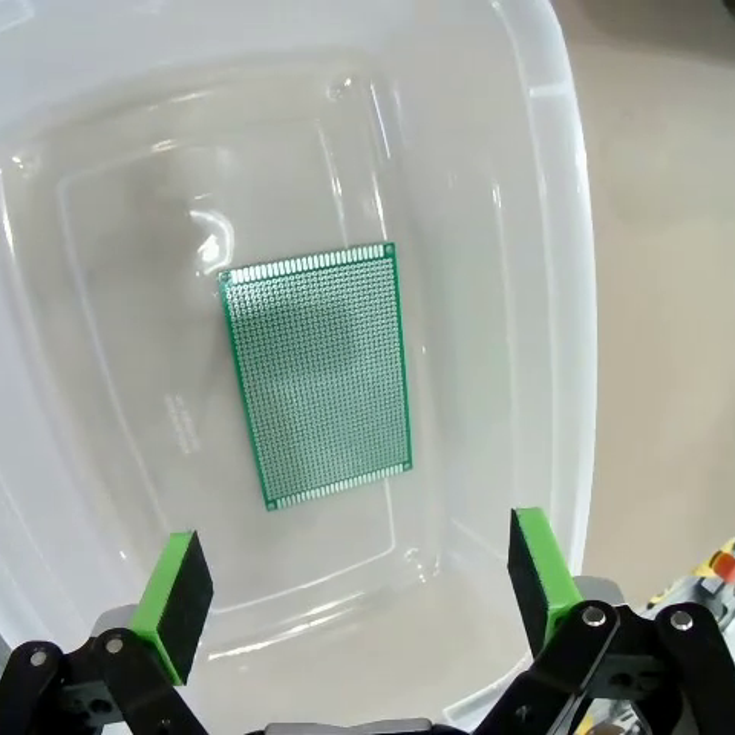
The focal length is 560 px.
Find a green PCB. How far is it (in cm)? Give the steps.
Location: (317, 375)
Edge pixels: (241, 391), (405, 361)
Apparent span = sqrt((405 - 241)**2 + (391 - 361)**2) = 167 px
Physical span ~ 8.1 cm
Distance from the camera = focal length * physical span / apparent span = 560 * 8.1 / 167 = 27.2 cm
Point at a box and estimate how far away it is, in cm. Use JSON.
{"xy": [559, 290], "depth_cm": 17.4}
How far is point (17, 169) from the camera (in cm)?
18.7
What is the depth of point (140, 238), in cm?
21.4
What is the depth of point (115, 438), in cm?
23.8
